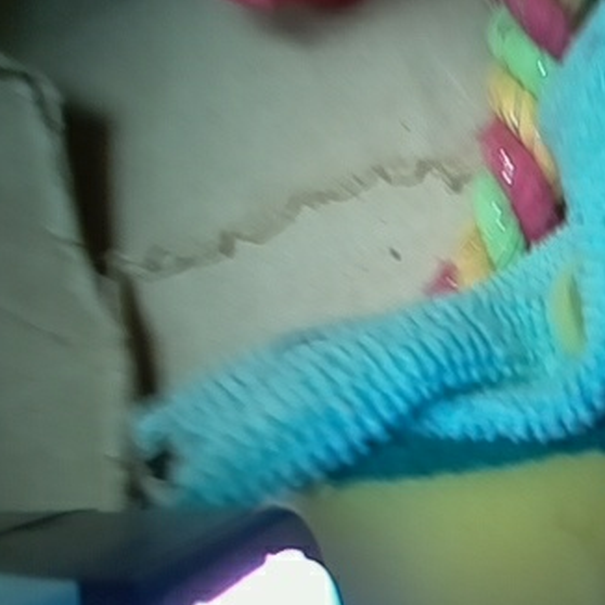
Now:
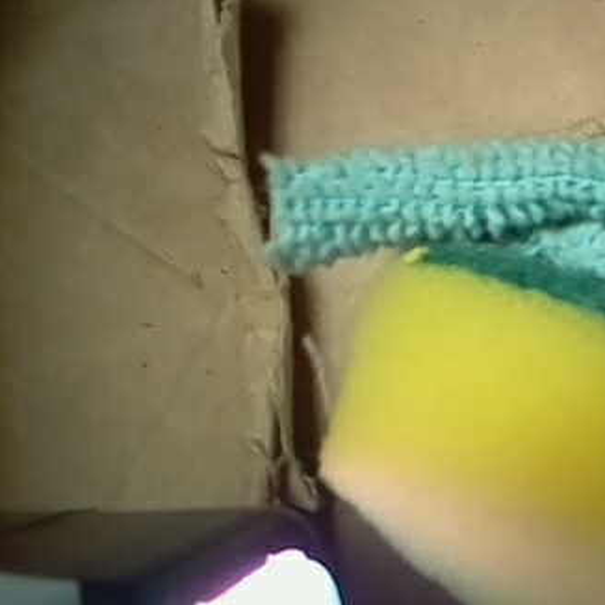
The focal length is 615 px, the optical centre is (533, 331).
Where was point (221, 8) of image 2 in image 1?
[52, 133]
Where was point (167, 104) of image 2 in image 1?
[23, 207]
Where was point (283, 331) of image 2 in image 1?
[128, 372]
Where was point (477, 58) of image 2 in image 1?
[262, 138]
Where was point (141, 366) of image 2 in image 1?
[30, 418]
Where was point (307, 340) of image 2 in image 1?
[154, 379]
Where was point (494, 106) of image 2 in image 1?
[278, 175]
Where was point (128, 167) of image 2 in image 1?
[1, 260]
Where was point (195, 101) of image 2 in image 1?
[43, 202]
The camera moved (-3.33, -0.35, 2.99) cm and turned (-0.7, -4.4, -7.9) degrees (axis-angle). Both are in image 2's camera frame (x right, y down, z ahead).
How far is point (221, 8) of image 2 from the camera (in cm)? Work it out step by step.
In image 1: (52, 133)
Lens distortion: too large to triangulate
Depth by eye ≈ 9.7 cm
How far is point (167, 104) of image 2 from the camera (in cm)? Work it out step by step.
In image 1: (23, 207)
Lens distortion: too large to triangulate
Depth by eye ≈ 10.6 cm
